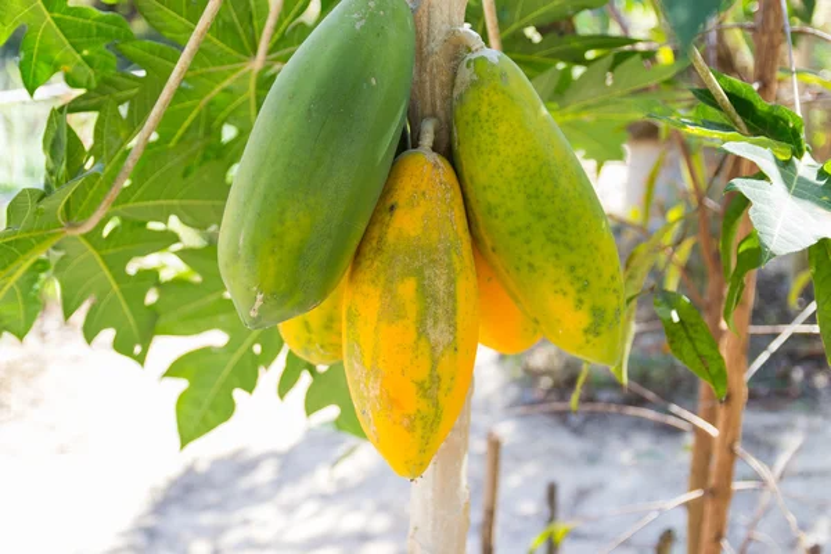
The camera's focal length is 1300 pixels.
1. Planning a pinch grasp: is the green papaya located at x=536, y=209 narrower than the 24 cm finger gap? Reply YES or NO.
YES
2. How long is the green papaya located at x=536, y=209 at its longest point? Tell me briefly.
From one end to the other, the green papaya located at x=536, y=209 is roughly 26.2 cm.
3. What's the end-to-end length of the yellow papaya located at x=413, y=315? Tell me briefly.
A ruler laid along the yellow papaya located at x=413, y=315 would read about 24.3 cm.
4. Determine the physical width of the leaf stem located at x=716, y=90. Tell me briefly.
The leaf stem located at x=716, y=90 has a width of 0.8 cm.
